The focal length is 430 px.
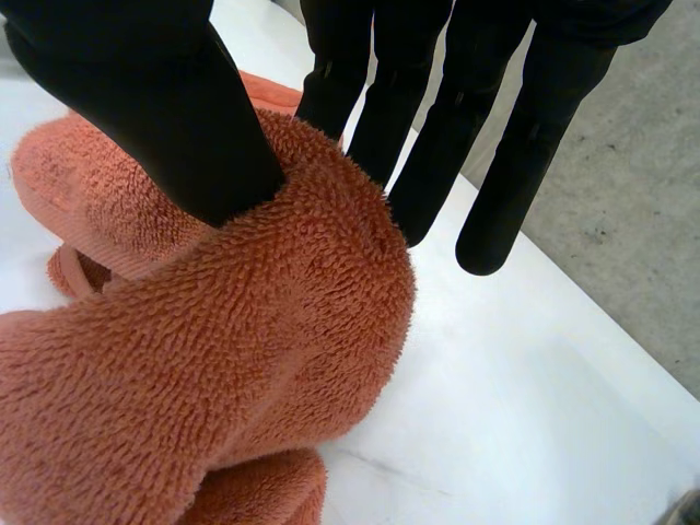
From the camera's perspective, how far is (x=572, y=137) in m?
0.540

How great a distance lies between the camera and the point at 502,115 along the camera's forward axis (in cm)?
58.7

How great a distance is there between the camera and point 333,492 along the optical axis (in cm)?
22.4
